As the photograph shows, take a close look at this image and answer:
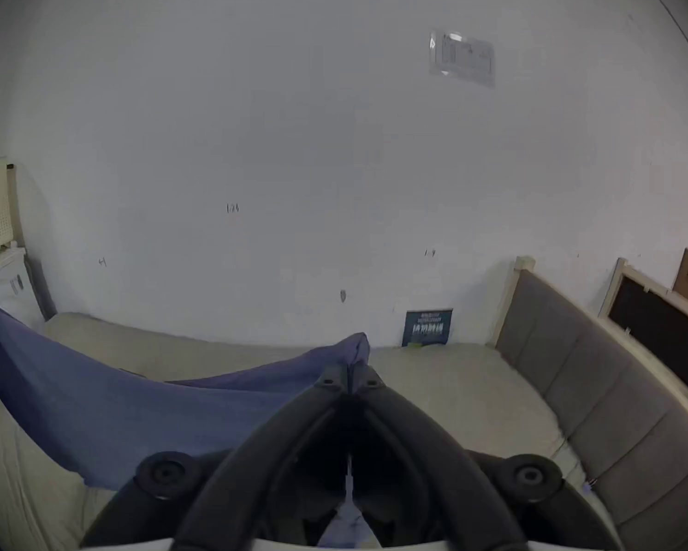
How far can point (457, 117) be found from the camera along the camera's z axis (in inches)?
24.60

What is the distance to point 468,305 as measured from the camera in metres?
0.881

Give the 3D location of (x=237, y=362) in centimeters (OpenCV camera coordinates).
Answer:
(-34.0, 28.2, 76.9)

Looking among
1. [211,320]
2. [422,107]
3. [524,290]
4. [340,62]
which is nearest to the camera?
[340,62]

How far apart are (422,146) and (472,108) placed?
21.2 cm

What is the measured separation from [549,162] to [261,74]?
97.7 centimetres

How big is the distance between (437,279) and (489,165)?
407mm

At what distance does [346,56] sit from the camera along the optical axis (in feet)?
1.797

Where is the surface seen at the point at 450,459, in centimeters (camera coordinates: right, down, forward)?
(2.6, 4.7, 5.2)

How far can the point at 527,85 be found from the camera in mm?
565

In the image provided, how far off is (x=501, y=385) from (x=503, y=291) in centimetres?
35.6

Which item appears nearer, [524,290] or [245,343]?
[524,290]

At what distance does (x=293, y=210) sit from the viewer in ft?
2.383

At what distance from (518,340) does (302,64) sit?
3.484 feet

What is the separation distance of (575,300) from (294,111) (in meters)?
1.385

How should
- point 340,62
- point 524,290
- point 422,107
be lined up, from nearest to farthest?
point 340,62
point 422,107
point 524,290

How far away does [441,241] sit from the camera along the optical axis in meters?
0.779

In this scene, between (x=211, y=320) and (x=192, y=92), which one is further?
(x=211, y=320)

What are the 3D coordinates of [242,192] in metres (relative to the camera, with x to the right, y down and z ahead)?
(-0.296, -0.236, 0.697)

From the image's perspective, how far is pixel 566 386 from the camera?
47.8 centimetres

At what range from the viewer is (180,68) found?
0.521 meters

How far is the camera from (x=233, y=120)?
610 millimetres
